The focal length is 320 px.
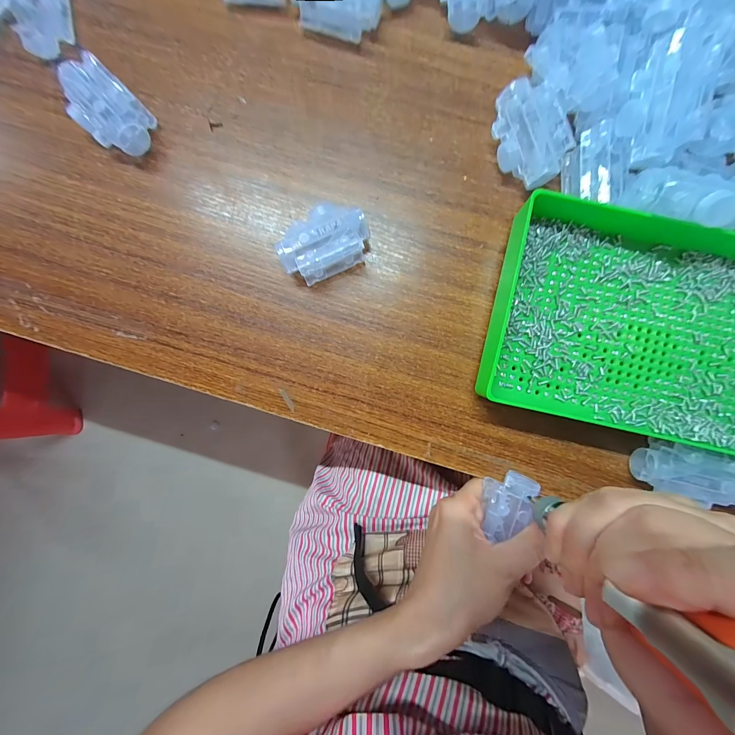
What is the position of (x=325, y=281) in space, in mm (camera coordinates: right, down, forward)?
(-34, -70, 260)

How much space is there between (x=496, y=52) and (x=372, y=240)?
0.180 metres

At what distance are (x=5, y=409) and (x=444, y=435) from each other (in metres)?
1.056

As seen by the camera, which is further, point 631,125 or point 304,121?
point 304,121

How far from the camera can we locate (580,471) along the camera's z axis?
25.4 cm

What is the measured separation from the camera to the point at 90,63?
23.3 centimetres

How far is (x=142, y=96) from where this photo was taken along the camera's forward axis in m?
0.260

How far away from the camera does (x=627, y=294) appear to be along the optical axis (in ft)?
0.785

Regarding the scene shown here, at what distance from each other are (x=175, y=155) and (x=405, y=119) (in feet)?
0.623

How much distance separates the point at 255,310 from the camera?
10.20 inches

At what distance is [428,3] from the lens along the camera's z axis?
0.255m

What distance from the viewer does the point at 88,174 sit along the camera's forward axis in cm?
25.7

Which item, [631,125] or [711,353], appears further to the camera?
[711,353]

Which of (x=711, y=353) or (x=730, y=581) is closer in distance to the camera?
(x=730, y=581)

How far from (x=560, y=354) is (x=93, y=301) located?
37.3cm

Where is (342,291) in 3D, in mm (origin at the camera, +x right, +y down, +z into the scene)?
(-20, -62, 259)

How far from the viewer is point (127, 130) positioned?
239 millimetres

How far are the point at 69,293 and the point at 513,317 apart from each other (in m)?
0.355

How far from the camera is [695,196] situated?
199 mm

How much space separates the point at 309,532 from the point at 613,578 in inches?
12.89

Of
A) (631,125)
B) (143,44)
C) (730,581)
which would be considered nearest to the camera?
(730,581)

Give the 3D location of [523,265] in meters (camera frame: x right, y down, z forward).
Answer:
(0.119, -0.078, 0.242)

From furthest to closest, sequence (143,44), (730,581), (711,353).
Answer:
(143,44) → (711,353) → (730,581)
